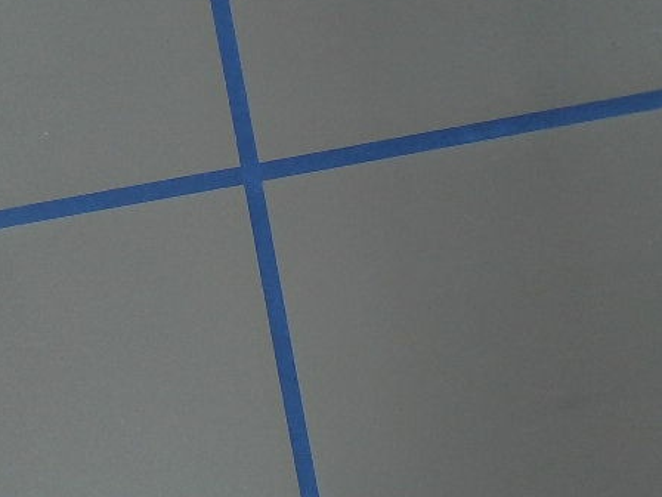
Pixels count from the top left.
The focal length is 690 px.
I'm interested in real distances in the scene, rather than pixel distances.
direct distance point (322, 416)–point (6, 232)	20.1 centimeters
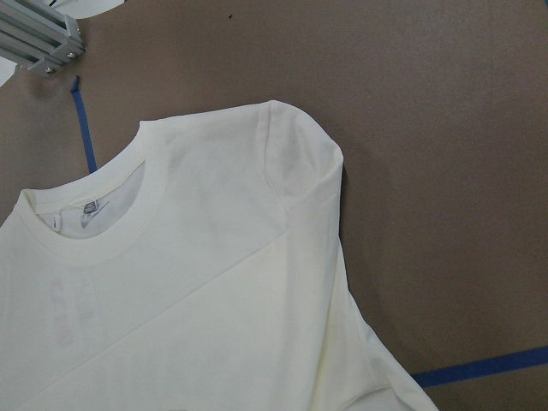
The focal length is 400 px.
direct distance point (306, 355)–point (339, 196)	12.1 centimeters
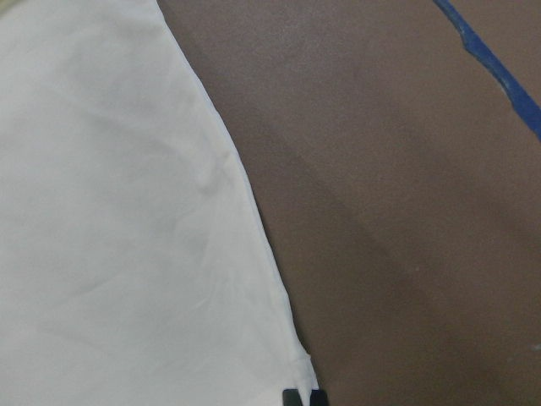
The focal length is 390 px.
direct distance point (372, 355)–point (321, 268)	4.7 centimeters
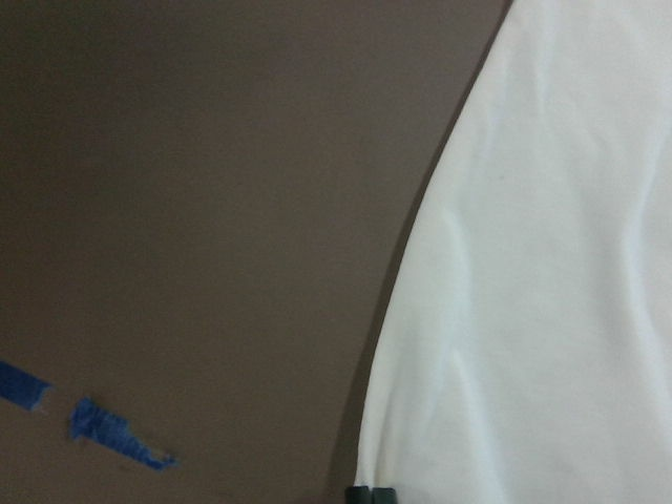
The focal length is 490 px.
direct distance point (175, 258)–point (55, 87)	7.5 centimeters
